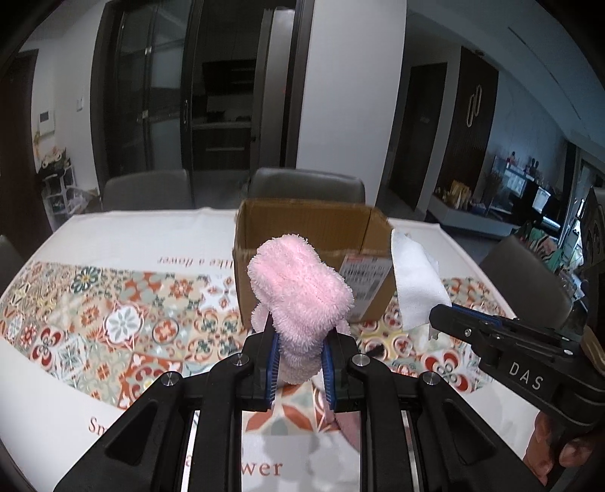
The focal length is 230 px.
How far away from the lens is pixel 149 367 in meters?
0.260

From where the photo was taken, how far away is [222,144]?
114.67 inches

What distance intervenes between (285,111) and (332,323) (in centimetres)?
149.2

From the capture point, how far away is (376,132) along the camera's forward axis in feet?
4.155

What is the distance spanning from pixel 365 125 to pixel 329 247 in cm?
118.7

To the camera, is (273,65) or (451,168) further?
(451,168)

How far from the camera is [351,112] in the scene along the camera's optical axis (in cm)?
119.3

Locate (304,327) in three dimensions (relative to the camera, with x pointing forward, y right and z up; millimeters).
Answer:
(87, 2, -27)

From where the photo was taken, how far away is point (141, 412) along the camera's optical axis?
0.046 meters

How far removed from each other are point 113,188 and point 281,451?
890mm

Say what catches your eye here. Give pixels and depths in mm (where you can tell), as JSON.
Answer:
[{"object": "open cardboard box", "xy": [303, 223], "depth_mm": 403}, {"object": "white cloth", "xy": [414, 280], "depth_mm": 153}, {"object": "fluffy pink cloth roll", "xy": [299, 290], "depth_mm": 90}, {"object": "patterned tile band", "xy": [125, 322]}]

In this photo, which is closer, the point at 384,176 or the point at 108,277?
the point at 108,277

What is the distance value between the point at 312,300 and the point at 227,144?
135.05 inches

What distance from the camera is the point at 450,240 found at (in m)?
0.667

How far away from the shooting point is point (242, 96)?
8.975ft

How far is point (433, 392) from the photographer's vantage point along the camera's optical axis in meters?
0.056

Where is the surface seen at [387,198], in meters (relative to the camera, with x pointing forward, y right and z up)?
(3.084, 1.249, 0.842)
